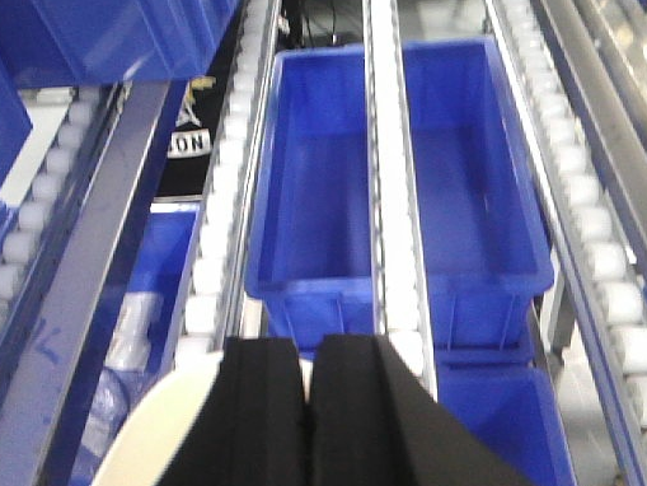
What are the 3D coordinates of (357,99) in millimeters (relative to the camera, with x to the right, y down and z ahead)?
(58, -235, 1033)

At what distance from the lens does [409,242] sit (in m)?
0.49

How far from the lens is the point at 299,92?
3.296 feet

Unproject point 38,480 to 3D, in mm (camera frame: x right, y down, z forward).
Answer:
(-161, 134, 369)

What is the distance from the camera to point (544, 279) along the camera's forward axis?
0.70 metres

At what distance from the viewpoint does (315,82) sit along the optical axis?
1.00m

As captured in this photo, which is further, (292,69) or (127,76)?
(292,69)

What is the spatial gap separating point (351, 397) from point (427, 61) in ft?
3.06

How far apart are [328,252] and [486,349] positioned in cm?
25.0

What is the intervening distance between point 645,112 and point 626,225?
10.4 centimetres

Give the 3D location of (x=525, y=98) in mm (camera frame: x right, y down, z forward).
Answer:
(190, -136, 599)

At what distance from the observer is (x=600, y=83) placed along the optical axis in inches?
24.20

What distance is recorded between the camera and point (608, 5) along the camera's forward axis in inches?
25.15

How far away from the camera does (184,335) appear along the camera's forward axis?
0.45 meters

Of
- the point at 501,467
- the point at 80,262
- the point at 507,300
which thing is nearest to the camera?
the point at 501,467

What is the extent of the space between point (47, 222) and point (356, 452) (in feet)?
1.69

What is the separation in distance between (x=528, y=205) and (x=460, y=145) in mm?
282

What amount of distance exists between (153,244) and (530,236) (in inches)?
24.46

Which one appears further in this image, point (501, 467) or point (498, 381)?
point (498, 381)

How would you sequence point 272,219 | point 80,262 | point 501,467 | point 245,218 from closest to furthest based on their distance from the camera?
point 501,467, point 80,262, point 245,218, point 272,219

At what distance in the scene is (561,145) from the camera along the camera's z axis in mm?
541

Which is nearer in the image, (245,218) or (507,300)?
(245,218)

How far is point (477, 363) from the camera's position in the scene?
813mm
